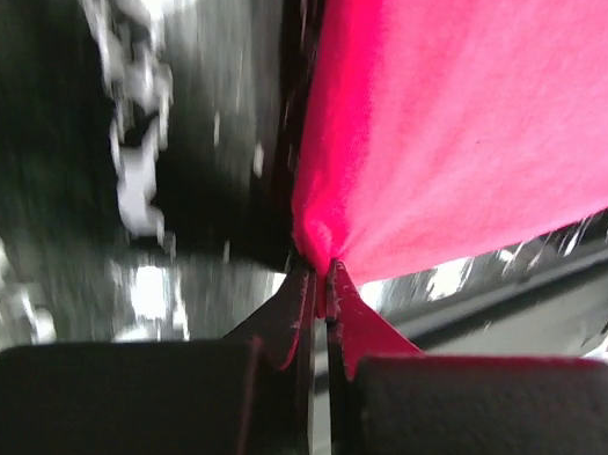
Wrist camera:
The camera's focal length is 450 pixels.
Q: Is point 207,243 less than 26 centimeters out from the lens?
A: Yes
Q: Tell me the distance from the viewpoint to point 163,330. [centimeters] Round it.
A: About 14 centimeters
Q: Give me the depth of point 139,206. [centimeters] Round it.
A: About 11 centimeters
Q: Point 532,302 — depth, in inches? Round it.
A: About 11 inches
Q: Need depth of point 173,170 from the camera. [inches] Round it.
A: About 4 inches
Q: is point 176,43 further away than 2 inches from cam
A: Yes
